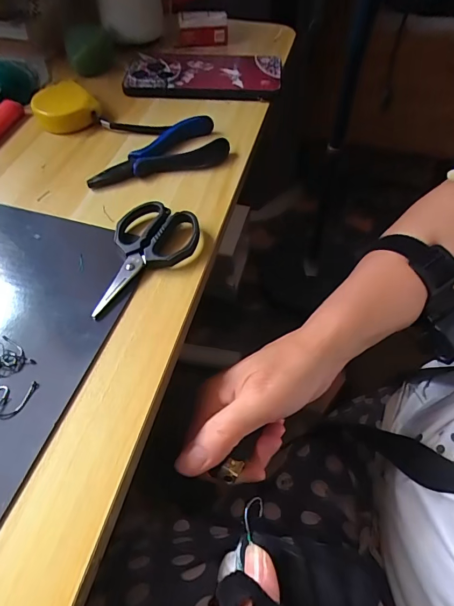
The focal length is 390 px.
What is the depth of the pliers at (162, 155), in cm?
34.4
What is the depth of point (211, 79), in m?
0.416
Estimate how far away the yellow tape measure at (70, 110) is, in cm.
37.4
